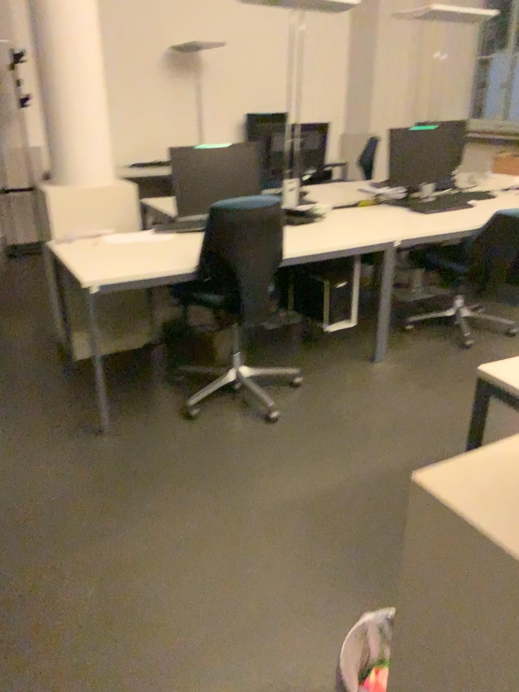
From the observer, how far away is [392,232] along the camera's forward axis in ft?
10.3

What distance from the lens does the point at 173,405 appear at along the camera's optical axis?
9.44ft

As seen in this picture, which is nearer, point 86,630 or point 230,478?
point 86,630

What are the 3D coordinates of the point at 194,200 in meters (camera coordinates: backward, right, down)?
(-3.17, -0.35, -0.76)

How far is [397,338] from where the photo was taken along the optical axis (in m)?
3.66

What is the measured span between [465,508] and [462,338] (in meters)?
3.11

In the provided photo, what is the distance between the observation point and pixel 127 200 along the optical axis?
10.6ft

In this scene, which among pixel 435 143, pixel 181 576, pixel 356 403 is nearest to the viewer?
pixel 181 576

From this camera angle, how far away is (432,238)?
3.18m

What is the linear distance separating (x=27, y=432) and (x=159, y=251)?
1.05 m

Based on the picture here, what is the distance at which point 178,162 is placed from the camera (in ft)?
10.2

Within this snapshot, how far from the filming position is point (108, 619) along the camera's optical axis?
1.68 metres

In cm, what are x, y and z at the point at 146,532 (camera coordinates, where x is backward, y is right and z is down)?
(-203, -40, 68)

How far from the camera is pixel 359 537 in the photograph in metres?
2.00

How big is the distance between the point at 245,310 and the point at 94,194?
118 centimetres

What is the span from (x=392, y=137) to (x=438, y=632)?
354 cm

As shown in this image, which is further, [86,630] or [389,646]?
[86,630]

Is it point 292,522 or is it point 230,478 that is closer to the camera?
point 292,522

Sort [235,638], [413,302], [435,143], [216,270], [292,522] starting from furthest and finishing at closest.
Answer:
[413,302] > [435,143] > [216,270] > [292,522] > [235,638]

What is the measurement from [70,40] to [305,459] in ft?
7.69

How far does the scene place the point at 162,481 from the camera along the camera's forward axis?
7.56ft

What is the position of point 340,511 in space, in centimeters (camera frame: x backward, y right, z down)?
(-212, 30, 64)

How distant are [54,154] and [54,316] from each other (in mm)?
883
